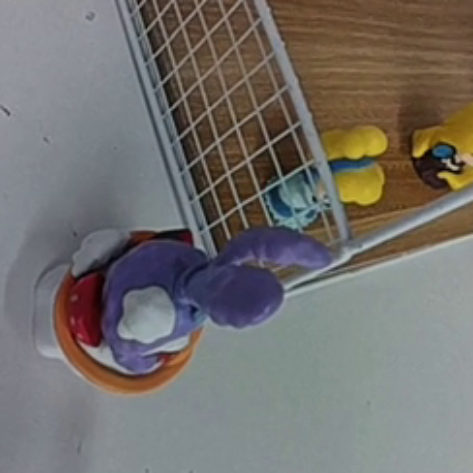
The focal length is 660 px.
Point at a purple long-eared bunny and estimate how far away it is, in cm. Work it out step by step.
Position in the image: (165, 287)
Edges: (102, 326), (307, 237)
Apparent span = sqrt((307 - 102)**2 + (326 - 237)**2) = 223 px
True span ~ 6.0 cm
Depth = focal length * true span / apparent span = 660 * 6.0 / 223 = 17.8 cm
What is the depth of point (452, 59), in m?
0.375
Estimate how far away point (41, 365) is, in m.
0.220
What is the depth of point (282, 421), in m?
0.268
